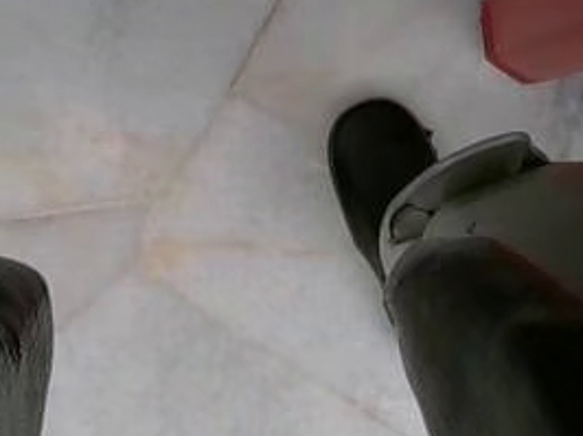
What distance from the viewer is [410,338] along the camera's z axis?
0.10 metres

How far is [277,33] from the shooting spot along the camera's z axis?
2.056 feet

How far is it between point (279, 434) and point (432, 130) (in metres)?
0.25

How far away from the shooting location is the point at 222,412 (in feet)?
2.20

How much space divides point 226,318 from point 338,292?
84mm

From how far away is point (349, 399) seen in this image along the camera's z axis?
0.67m

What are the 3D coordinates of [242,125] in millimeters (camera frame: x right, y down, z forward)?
(-36, -65, 636)

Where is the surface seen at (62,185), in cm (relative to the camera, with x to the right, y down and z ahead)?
(-16.9, -2.4, 64.5)

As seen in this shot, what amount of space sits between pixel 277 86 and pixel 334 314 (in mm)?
168

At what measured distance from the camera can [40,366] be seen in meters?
0.10

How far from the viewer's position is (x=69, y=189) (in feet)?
2.12

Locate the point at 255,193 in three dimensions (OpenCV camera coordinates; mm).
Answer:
(-27, -17, 644)

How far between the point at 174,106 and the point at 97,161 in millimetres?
69

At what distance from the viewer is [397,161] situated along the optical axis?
0.60 metres

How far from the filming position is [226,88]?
63.3cm

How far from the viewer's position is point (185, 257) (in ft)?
2.14

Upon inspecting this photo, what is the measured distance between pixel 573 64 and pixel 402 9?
13.2 cm

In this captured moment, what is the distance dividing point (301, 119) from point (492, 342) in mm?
560
